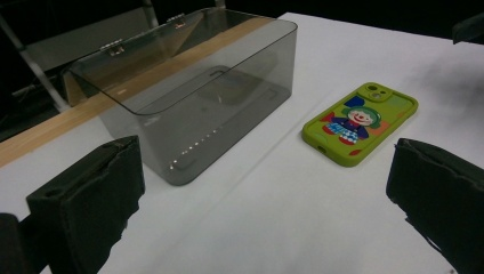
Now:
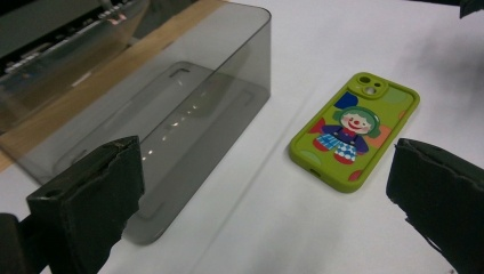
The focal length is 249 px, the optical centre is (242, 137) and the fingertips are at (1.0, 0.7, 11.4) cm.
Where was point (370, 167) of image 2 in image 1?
[368, 148]
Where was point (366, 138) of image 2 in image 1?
[368, 128]
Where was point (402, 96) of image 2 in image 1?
[403, 102]
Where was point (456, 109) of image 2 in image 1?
[450, 116]
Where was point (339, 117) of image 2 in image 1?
[347, 112]
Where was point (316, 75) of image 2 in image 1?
[332, 84]
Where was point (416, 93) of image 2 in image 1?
[415, 100]
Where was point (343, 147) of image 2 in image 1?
[347, 133]
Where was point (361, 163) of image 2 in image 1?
[361, 145]
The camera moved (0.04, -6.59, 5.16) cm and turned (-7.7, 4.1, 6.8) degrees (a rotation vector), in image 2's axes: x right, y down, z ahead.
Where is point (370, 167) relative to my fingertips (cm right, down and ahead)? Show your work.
Same point in image 1: (368, 148)
Lens distortion: small
With the camera's turn undone = (368, 148) rotated by (7.7, -4.1, -6.8) degrees = (346, 101)
Parallax in y = 101 - 167 = -66 px
Pixels from centre = 101 - 137 = -36 px
Depth = (focal length · move down - pixels from centre · move ahead) / parallax = (249 · (-6.59) - (-36) · 5.16) / (-66) = (-1640.91 - (-185.76)) / (-66) = -1455.15 / (-66) = 22.0 cm
Right of the camera = (x - centre x) · depth / focal length = (370 - 242) · 22.0 / 249 = 11.3 cm
Down from the camera = (y - centre y) · depth / focal length = (167 - 137) · 22.0 / 249 = 2.7 cm
Offset = (right, down, depth) - fingertips = (11.3, 2.7, 22.0) - (1.0, 0.7, 11.4) = (10.3, 2.0, 10.6) cm
Between the fingers? no
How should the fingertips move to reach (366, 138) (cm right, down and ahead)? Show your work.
Same point in image 1: (368, 128)
Lens distortion: small
With the camera's turn undone = (368, 128) rotated by (7.7, -4.1, -6.8) degrees = (345, 81)
Parallax in y = 81 - 138 = -57 px
Pixels from centre = 81 - 137 = -56 px
Depth = (focal length · move down - pixels from centre · move ahead) / parallax = (249 · (-6.59) - (-56) · 5.16) / (-57) = (-1640.91 - (-288.96)) / (-57) = -1351.95 / (-57) = 23.7 cm
Right of the camera ≈ 12.0 cm
Down from the camera ≈ 0.1 cm
Offset = (right, down, depth) - fingertips = (12.0, 0.1, 23.7) - (1.0, 0.7, 11.4) = (11.0, -0.6, 12.3) cm
Between the fingers? no
